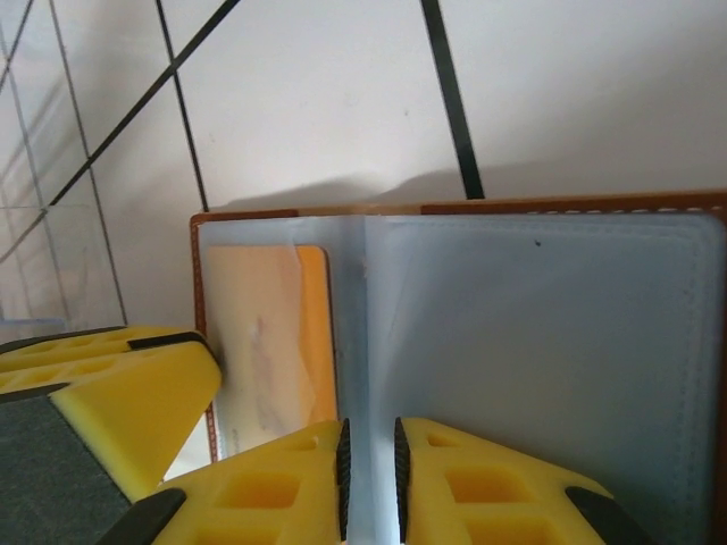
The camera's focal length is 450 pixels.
* **closer one (the point at (161, 159), the point at (631, 40)):** point at (631, 40)
* **range to the point at (715, 276) (m):** 0.055
* **the point at (220, 161) observed depth (m):** 0.145
* **depth reading for the point at (487, 164) (m):** 0.085
* **the point at (145, 334) range from camera (m):** 0.143
